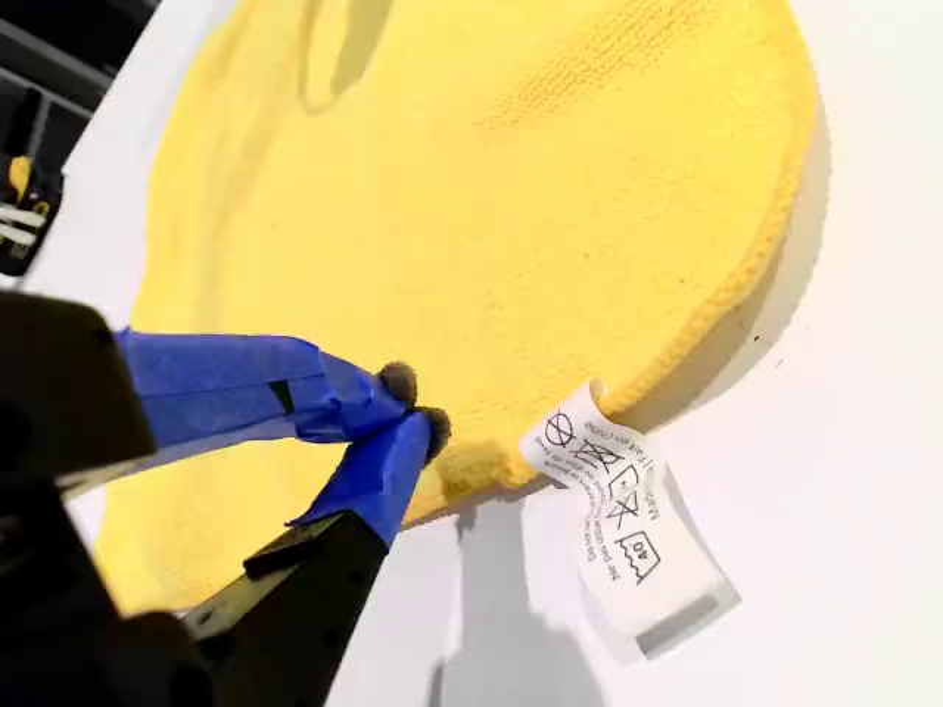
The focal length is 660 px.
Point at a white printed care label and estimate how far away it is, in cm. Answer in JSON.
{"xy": [646, 567], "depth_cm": 12.0}
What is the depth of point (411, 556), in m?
0.175
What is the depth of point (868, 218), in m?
0.121
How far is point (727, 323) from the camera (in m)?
0.134
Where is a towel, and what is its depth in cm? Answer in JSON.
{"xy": [519, 198], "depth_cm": 17.5}
